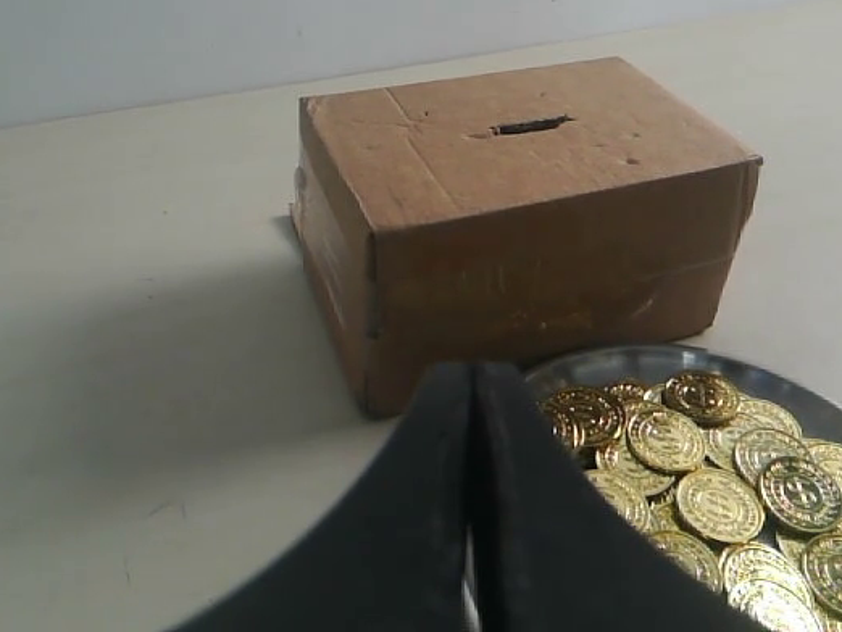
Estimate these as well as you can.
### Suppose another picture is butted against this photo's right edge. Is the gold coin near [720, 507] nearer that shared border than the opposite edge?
yes

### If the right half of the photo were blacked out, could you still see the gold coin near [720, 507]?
no

